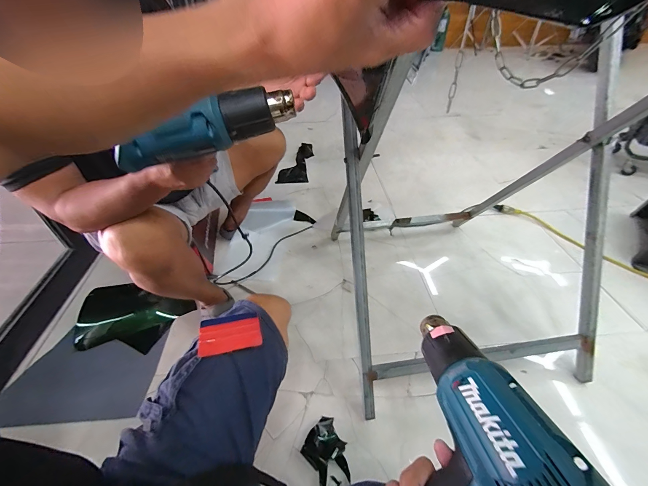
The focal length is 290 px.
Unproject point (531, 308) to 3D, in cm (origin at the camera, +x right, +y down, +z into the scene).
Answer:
(66.2, 20.9, 91.8)

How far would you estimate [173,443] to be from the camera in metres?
0.397

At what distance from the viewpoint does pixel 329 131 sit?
80.75 inches

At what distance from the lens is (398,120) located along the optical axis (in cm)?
219.0

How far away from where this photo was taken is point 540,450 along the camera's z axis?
0.197m

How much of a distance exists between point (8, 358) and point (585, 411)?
1.571 metres

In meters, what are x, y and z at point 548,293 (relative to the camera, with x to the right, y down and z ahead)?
(0.755, 0.169, 0.967)

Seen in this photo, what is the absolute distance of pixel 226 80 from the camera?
186 millimetres

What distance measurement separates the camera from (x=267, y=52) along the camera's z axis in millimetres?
168

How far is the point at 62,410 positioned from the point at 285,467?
0.555 metres

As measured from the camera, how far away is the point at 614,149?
5.439 feet

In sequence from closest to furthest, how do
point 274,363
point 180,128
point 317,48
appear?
point 317,48 → point 180,128 → point 274,363

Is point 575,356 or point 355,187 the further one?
point 575,356

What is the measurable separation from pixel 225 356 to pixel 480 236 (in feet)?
3.783

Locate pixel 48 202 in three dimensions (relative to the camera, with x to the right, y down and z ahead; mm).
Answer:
(-484, -71, 505)

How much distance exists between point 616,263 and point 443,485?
1292 millimetres

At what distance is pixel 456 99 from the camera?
7.882ft

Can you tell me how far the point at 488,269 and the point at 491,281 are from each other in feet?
0.190

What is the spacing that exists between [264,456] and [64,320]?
74.6cm

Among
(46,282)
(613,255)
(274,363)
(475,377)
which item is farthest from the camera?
(613,255)

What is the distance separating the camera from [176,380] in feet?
1.423

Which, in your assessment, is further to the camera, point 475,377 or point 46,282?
point 46,282
